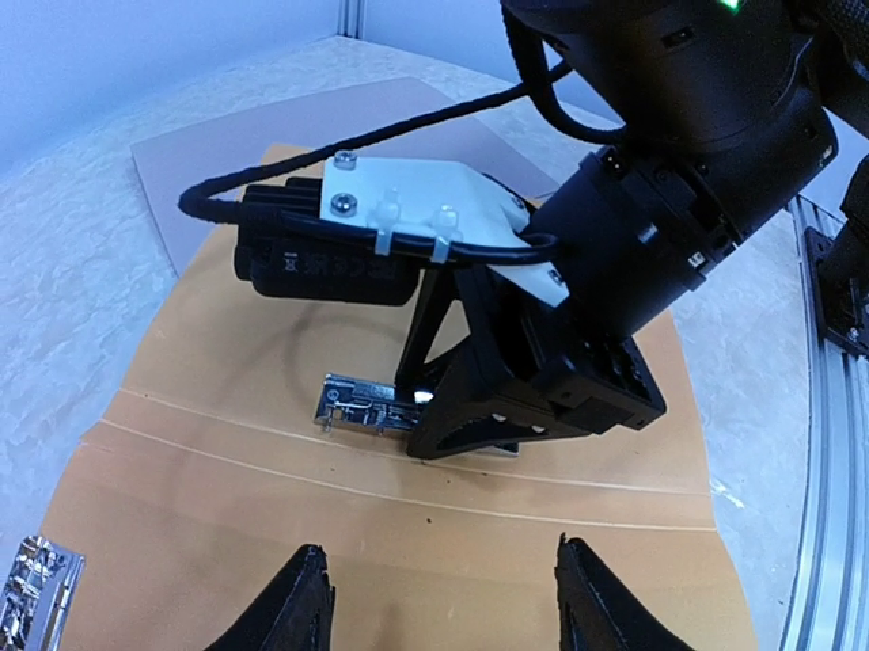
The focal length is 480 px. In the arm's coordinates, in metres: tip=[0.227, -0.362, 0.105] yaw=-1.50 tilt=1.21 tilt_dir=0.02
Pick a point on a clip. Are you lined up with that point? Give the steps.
Clip: pixel (356, 404)
Spot straight below the gripper: (412, 621)
Error right in the image ≈ -0.027 m
Error up in the image ≈ 0.094 m
Image right, in the arm's axes = (cos(yaw), sin(yaw)) = (cos(-1.50), sin(-1.50)) = (0.071, -0.997)
Image up, in the arm's axes = (-sin(yaw), cos(yaw)) = (0.997, 0.071)
Move = error right * image right + error up * image up = -0.027 * (0.071, -0.997) + 0.094 * (0.997, 0.071) = (0.092, 0.034) m
Goal = tip + move = (0.227, -0.362) + (0.092, 0.034) = (0.319, -0.328) m
Length of the move = sqrt(0.092^2 + 0.034^2) = 0.098 m
Lined up (within 0.02 m)? 0.098 >= 0.02, so no
